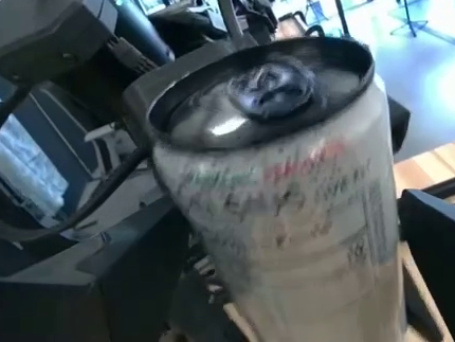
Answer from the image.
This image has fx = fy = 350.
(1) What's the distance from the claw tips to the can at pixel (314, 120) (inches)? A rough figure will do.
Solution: Roughly 2in.
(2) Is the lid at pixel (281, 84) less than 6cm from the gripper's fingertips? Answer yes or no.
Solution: yes
